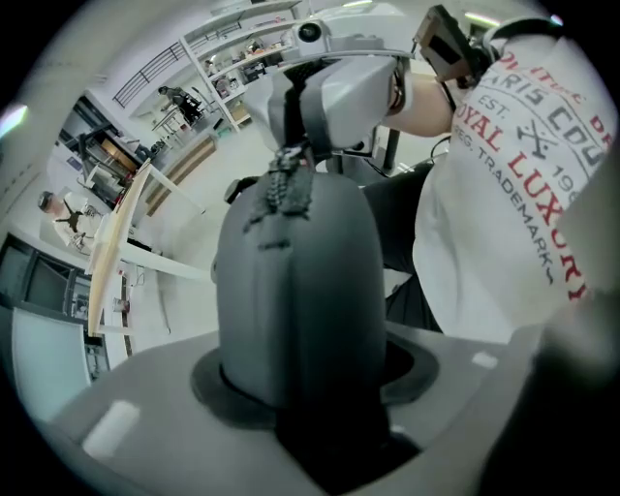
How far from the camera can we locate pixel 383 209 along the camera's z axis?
13.11 inches

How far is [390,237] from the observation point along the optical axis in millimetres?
323

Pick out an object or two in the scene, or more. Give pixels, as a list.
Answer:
- glasses case [300, 282]
